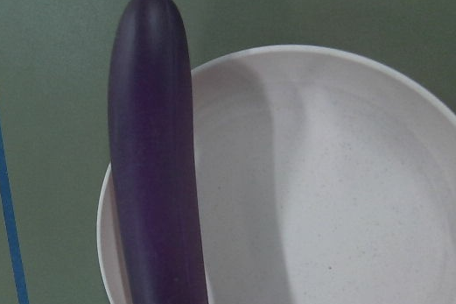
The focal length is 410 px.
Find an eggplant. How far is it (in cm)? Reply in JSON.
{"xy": [150, 88], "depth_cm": 17.9}
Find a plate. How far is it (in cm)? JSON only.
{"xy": [326, 152], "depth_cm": 21.0}
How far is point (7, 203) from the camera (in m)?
0.310
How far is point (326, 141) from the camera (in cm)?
21.0
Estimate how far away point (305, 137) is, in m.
0.213
